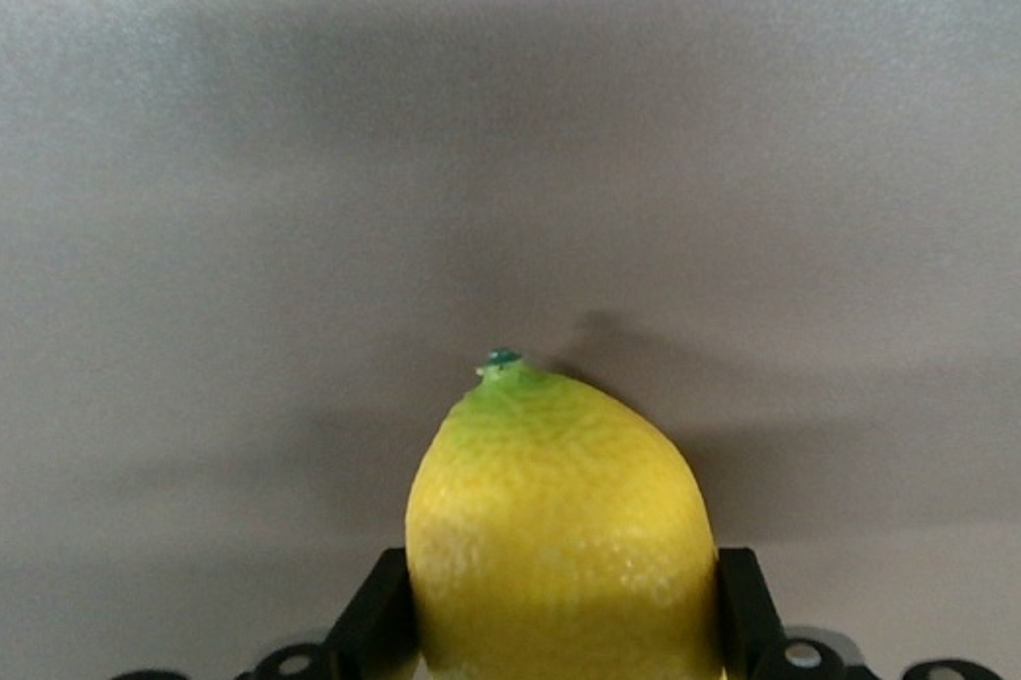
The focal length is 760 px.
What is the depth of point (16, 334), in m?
0.179
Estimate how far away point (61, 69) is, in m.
0.154
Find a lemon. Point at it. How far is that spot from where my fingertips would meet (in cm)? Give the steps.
Where the fingertips would meet: at (570, 577), depth ≈ 16.4 cm
Lemon: at (561, 547), depth ≈ 13.4 cm
Forward = object depth - fingertip depth = 13.4 - 16.4 = -3.0 cm
Right of the fingertips ≈ 0.0 cm
Down from the fingertips ≈ -1.6 cm
Total distance = sqrt(forward^2 + right^2 + down^2) = sqrt((-3.0)^2 + 0.0^2 + (-1.6)^2) = 3.4 cm
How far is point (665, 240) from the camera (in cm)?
15.9
